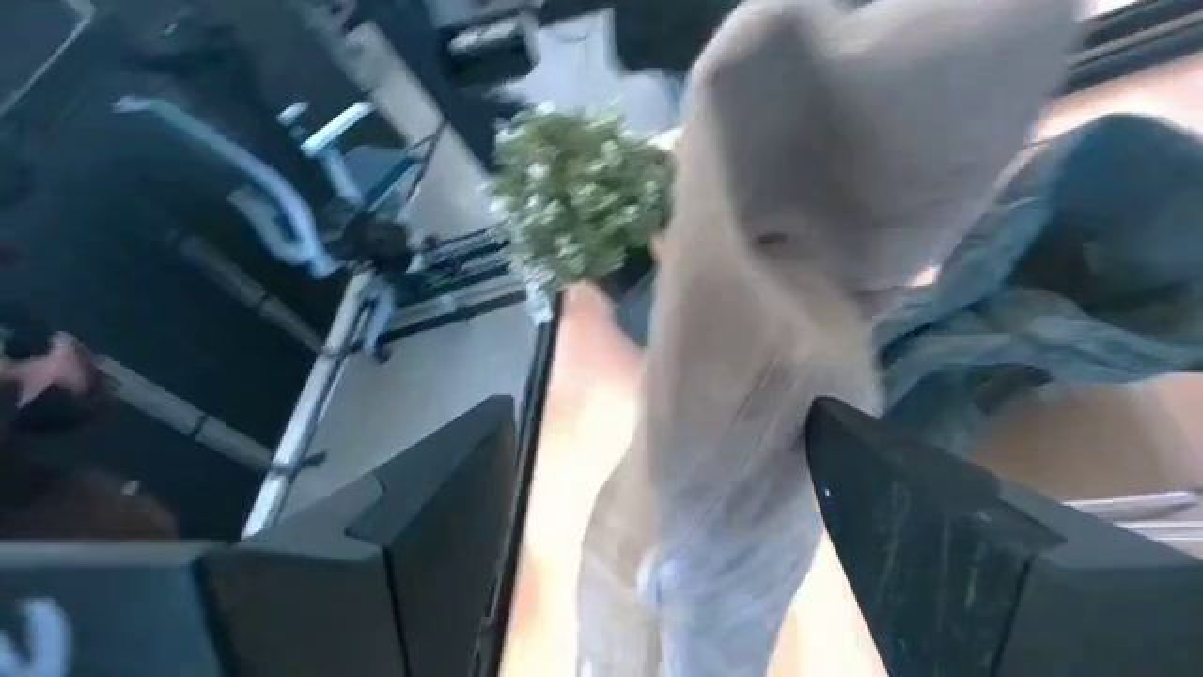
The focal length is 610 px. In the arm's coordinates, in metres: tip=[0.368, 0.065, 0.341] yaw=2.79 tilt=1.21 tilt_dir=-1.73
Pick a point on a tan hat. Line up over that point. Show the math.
Tan hat: at (773, 322)
Where the gripper would land: (715, 513)
Offset right in the image ≈ 0.025 m
Offset up in the image ≈ 0.016 m
Image right, in the arm's axes = (cos(yaw), sin(yaw)) = (cos(2.79), sin(2.79)) = (-0.939, 0.344)
Image up, in the arm's axes = (-sin(yaw), cos(yaw)) = (-0.344, -0.939)
Move = offset right × image right + offset up × image up = 0.025 × (-0.939, 0.344) + 0.016 × (-0.344, -0.939) = (-0.029, -0.006) m
Target = tip + move = (0.368, 0.065) + (-0.029, -0.006) = (0.339, 0.059) m
Length of the move = √((-0.029)² + (-0.006)²) = 0.030 m
Lined up already (within 0.02 m)? 0.030 ≥ 0.02, so no
